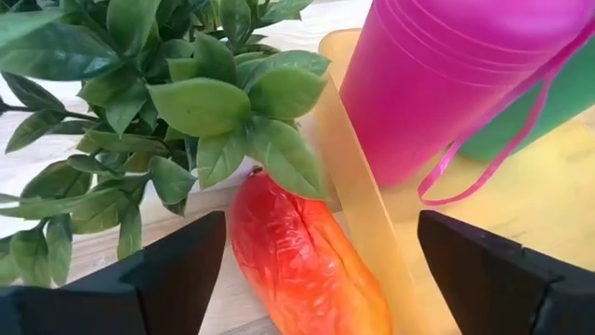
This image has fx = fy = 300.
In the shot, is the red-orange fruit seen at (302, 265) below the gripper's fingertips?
yes
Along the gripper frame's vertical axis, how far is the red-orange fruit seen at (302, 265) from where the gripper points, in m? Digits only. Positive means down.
0.03
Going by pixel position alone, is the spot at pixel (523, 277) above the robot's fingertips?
no
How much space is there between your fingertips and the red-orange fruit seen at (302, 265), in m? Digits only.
0.03
